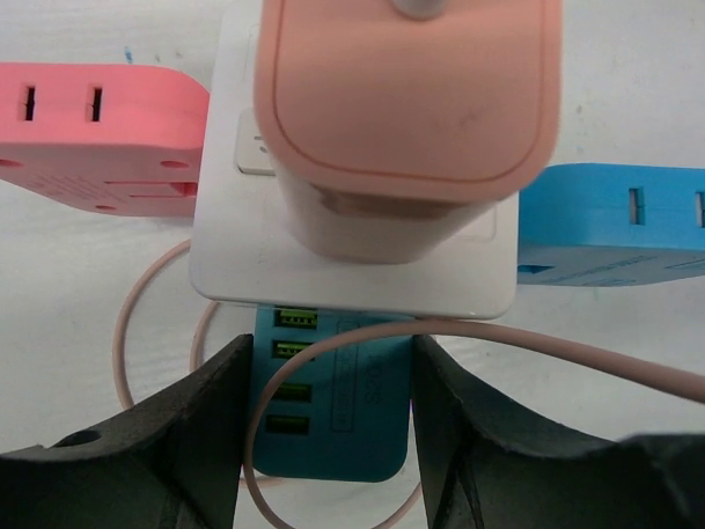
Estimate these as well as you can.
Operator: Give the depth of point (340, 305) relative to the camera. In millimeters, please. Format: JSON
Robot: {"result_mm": 96}
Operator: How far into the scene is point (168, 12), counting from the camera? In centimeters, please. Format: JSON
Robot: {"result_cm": 17.3}
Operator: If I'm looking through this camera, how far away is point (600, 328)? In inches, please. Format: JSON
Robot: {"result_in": 8.1}
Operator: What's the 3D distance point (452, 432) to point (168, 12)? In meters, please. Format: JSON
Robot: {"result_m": 0.180}
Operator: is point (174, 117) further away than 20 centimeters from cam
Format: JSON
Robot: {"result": false}
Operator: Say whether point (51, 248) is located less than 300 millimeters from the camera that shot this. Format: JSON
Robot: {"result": true}
